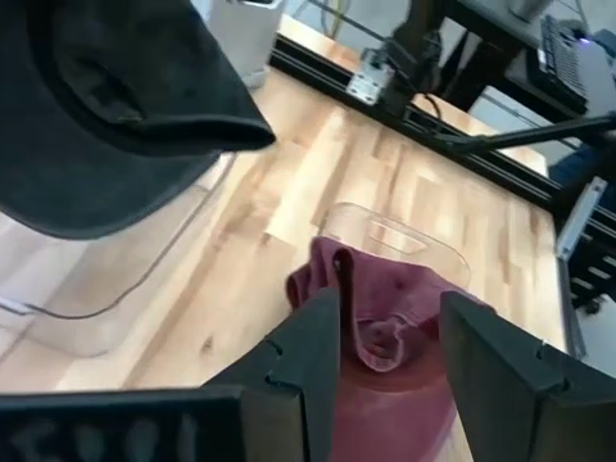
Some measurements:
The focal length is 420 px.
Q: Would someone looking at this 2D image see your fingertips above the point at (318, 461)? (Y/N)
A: Y
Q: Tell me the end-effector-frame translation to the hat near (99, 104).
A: Left by 7.4 inches / up by 1.7 inches / forward by 7.9 inches
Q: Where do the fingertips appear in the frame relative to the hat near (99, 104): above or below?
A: Below
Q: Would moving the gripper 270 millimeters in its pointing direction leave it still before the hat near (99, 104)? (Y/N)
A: N
